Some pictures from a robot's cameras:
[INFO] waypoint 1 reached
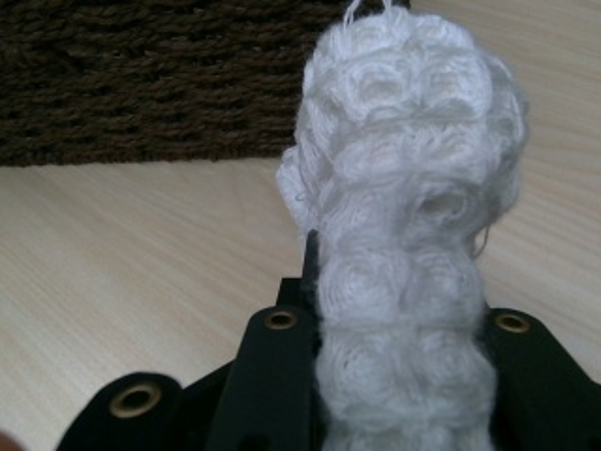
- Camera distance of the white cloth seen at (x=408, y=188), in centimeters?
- 6.4 cm
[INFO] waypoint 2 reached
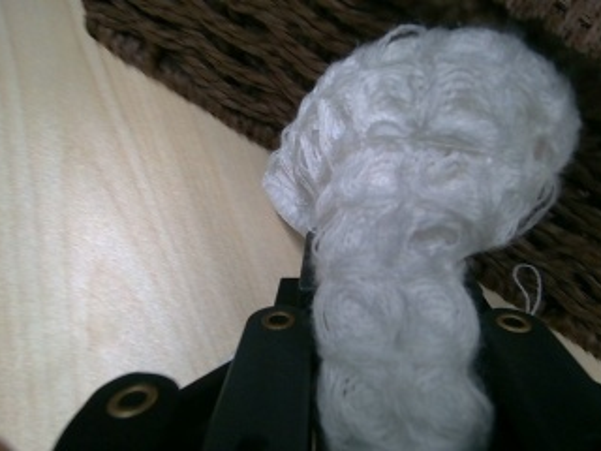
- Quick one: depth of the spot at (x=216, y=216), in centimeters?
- 12.3 cm
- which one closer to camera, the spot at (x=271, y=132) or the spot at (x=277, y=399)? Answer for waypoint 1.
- The spot at (x=277, y=399)
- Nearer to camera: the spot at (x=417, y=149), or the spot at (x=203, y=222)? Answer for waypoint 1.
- The spot at (x=417, y=149)
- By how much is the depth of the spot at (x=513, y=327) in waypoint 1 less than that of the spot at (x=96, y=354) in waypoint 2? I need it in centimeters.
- 3.3 cm
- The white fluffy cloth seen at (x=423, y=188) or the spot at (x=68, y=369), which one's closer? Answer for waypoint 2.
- The white fluffy cloth seen at (x=423, y=188)
